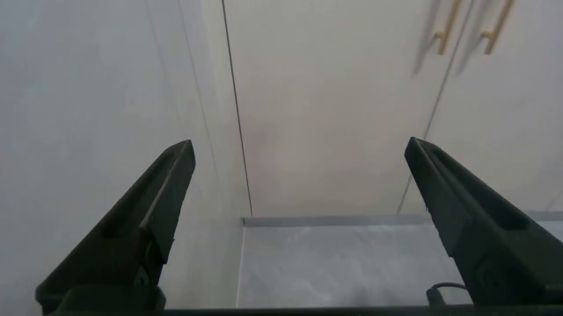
Do you think pixel (73, 61) or pixel (155, 103) is closer to the camera? pixel (73, 61)
Work out whether pixel (551, 75) or pixel (262, 296) is the more distant one. pixel (262, 296)
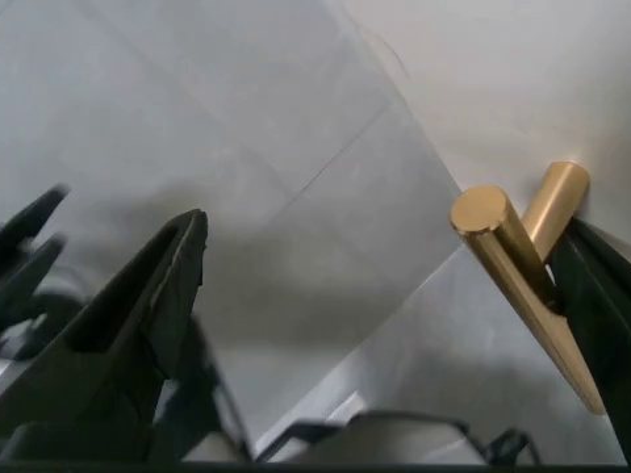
Do you think pixel (175, 147) or pixel (249, 343) is closer to the camera? pixel (175, 147)
Work out whether pixel (375, 179) or pixel (296, 53) is the more distant one. pixel (375, 179)
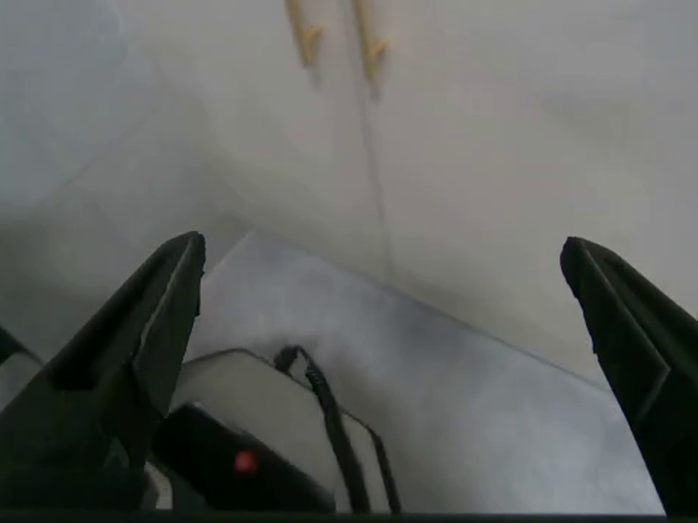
Do you think pixel (400, 260) or pixel (563, 199) is closer to the camera? pixel (563, 199)
Work out whether pixel (502, 472) or pixel (275, 416) is the more distant one. pixel (502, 472)
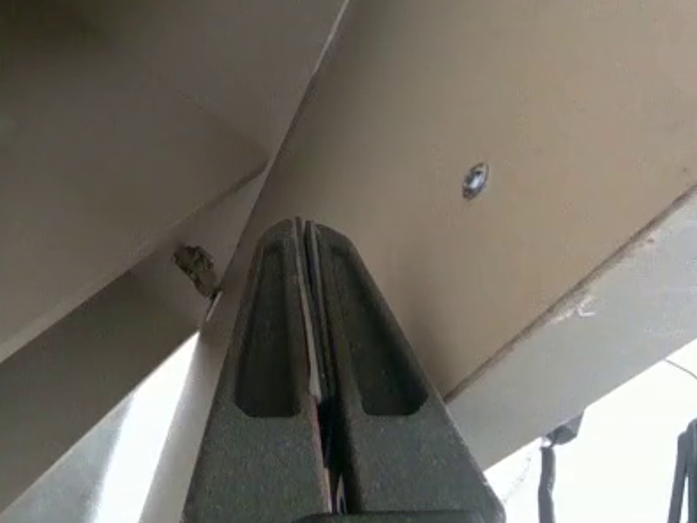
Do you think pixel (237, 103) or pixel (69, 177) is closer to the camera? pixel (69, 177)
Work out whether pixel (30, 223) or pixel (87, 89) is the more distant one. pixel (87, 89)
